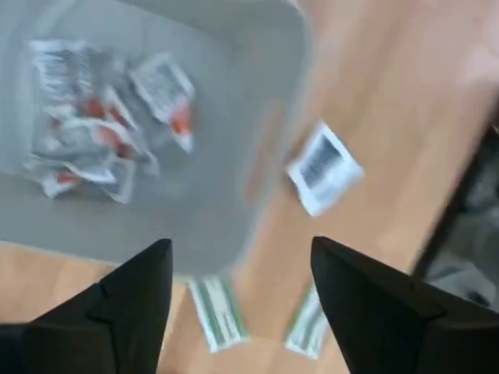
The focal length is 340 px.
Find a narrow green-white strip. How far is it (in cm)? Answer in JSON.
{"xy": [225, 332], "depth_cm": 27.0}
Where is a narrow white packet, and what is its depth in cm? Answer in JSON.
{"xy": [324, 169], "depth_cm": 24.6}
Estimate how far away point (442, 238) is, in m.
0.28
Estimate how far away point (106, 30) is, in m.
0.20
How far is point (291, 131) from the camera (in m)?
0.24
